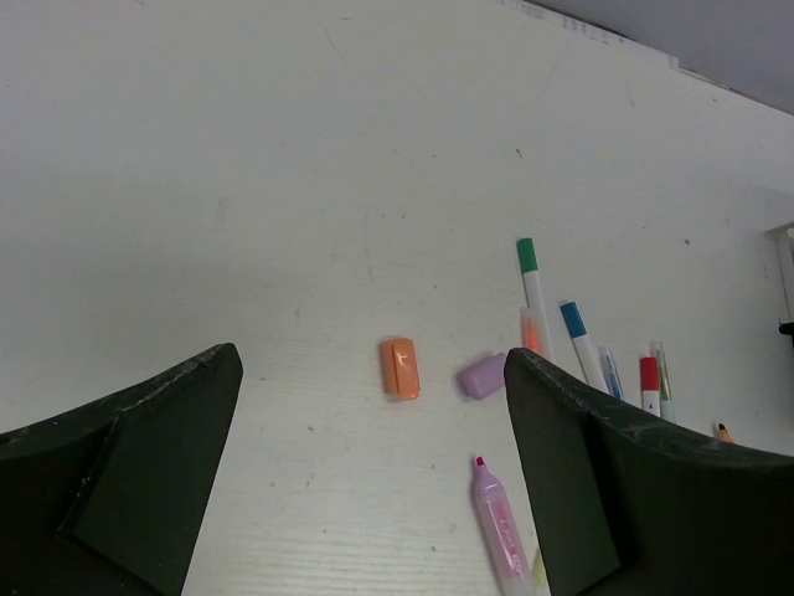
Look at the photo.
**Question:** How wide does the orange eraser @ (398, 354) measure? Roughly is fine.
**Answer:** about 24mm

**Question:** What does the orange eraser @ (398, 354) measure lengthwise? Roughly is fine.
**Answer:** about 45mm

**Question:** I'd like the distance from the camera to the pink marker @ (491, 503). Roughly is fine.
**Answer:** about 353mm

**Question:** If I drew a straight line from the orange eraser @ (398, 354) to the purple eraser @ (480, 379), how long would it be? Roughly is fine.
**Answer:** about 67mm

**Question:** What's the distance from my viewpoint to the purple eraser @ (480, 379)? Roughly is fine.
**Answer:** about 368mm

